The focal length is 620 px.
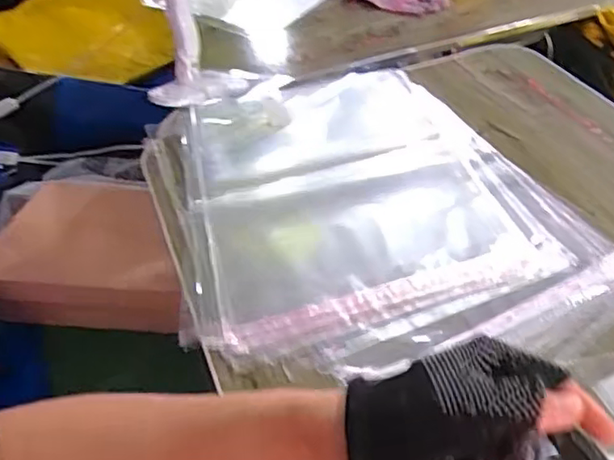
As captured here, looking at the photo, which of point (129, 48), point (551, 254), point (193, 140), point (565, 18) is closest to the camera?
point (551, 254)

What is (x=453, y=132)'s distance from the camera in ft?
2.55

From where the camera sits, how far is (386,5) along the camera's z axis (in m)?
1.11

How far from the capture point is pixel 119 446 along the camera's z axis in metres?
0.36

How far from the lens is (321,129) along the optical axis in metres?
0.82

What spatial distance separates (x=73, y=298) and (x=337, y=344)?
0.74 m

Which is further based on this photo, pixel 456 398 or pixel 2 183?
pixel 2 183

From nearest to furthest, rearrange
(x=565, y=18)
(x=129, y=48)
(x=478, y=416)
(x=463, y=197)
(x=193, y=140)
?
(x=478, y=416) < (x=463, y=197) < (x=193, y=140) < (x=565, y=18) < (x=129, y=48)

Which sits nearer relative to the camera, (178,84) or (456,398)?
(456,398)

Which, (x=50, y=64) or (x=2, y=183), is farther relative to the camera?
(x=50, y=64)

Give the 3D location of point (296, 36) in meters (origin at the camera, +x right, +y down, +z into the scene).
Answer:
(-0.016, -0.327, 1.047)

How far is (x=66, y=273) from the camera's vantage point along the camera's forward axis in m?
1.20

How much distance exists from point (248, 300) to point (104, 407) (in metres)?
0.30

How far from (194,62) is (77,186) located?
0.59 m

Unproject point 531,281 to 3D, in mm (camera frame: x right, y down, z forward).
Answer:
(221, 52, 591)

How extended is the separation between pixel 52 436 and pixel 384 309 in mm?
302

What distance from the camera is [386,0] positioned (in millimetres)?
1111

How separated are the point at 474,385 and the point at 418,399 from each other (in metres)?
0.03

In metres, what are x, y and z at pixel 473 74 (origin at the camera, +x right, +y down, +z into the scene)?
(0.251, -0.234, 0.892)

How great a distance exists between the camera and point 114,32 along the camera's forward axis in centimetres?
188.8

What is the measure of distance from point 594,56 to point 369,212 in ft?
4.54

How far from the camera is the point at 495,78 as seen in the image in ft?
2.86

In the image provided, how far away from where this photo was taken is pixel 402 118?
0.81 m
